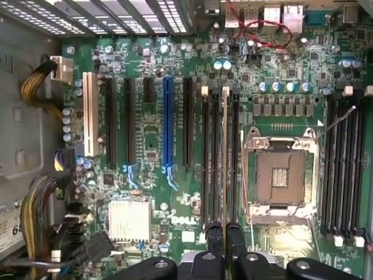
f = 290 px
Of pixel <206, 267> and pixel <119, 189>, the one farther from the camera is pixel <119, 189>.
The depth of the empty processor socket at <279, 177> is 29.6 cm.
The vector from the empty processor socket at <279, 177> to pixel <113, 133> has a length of 18.0 cm.
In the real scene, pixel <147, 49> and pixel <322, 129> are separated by 19.6 cm, point to point.
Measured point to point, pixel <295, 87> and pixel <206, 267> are 23.7 cm apart.
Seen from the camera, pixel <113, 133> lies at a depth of 31.0 cm.
